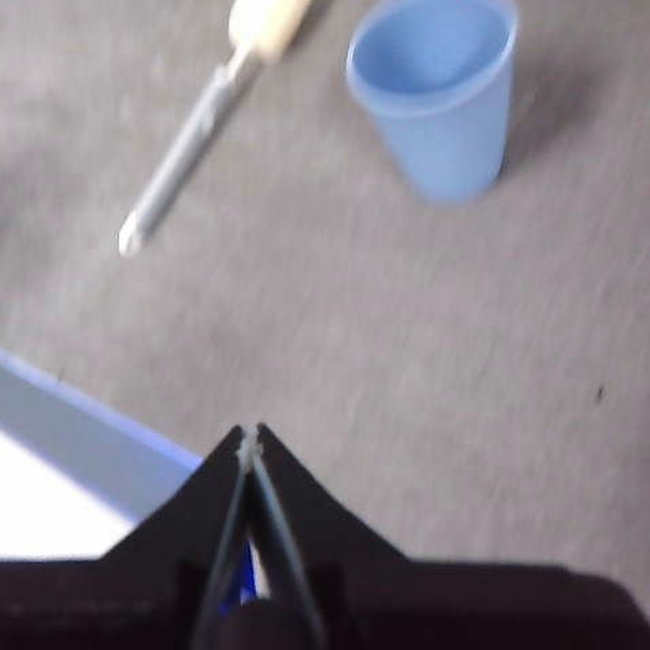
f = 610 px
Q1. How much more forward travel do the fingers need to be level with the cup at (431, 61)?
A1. Around 26.4 centimeters forward.

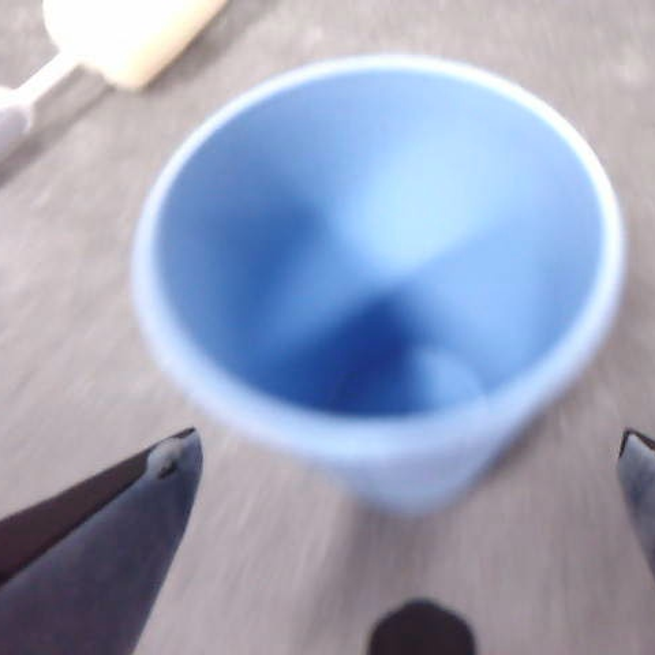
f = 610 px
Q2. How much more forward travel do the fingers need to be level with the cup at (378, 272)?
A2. Around 4.0 centimeters forward.

